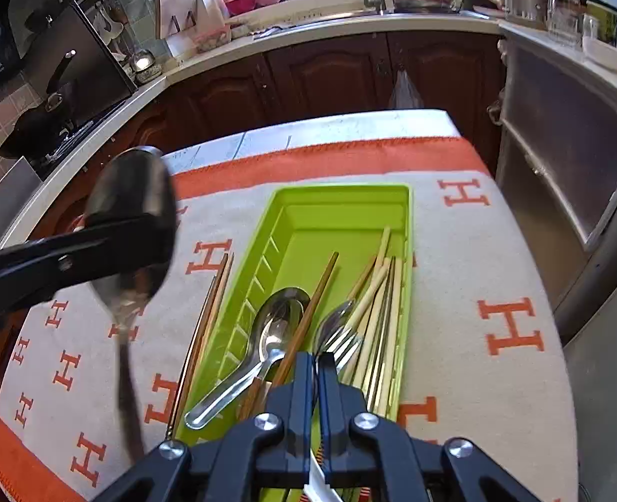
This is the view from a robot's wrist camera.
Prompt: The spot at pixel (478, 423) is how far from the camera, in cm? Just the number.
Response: 14.6

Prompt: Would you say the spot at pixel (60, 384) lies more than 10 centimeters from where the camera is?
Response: yes

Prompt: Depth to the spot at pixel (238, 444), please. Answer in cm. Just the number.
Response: 6.5

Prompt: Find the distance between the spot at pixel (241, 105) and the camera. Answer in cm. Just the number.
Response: 93.2

